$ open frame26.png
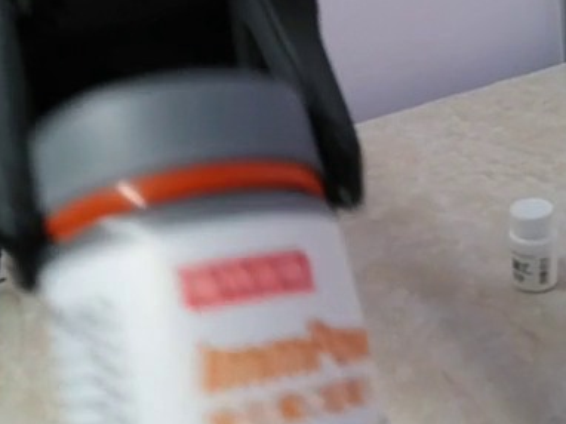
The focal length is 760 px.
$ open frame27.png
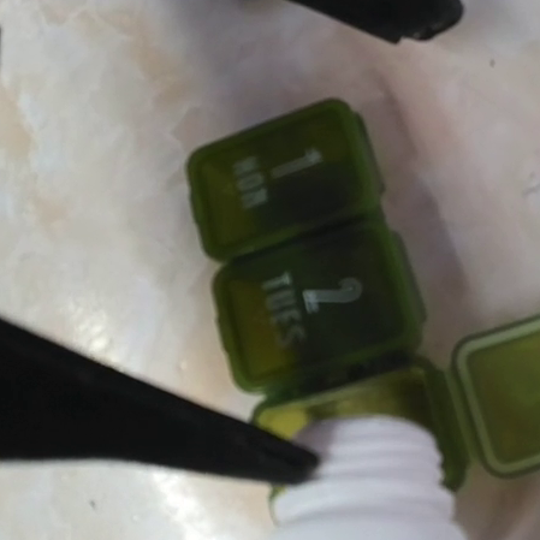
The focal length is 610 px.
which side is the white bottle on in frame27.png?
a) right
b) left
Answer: a
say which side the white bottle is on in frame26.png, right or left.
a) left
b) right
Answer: b
